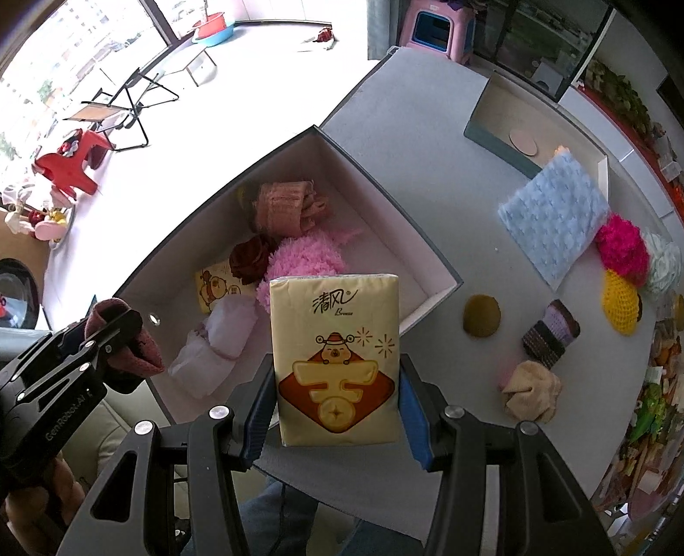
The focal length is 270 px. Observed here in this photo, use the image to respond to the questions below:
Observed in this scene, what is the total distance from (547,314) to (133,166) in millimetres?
1804

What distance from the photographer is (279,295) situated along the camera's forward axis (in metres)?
0.099

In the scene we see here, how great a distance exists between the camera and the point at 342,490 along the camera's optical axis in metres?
0.247

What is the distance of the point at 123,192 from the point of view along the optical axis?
1.055m

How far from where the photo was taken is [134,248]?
0.969 m

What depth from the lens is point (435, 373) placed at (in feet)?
0.893

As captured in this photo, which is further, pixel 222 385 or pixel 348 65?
pixel 348 65

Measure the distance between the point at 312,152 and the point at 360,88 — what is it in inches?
8.65

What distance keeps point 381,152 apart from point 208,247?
254 mm

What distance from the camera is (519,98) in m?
0.341

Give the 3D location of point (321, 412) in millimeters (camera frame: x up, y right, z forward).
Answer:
(-52, -8, 95)

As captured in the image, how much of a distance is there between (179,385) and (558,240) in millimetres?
515

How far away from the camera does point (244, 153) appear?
1.012m

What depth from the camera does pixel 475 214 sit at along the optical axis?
309 mm

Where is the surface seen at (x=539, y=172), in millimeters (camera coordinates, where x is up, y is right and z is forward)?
(156, 283, 284)

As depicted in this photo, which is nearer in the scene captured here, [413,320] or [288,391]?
[288,391]

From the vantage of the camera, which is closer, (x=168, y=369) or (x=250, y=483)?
(x=168, y=369)

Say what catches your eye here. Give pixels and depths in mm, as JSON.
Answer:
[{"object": "teal tray", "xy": [493, 141], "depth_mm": 304}, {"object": "blue cloth", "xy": [556, 214], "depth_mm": 288}, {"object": "grey table", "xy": [429, 128], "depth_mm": 341}, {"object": "olive ball", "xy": [482, 321], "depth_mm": 274}, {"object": "yellow tissue pack", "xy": [336, 358], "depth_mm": 97}, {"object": "striped roll", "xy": [551, 334], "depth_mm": 230}]
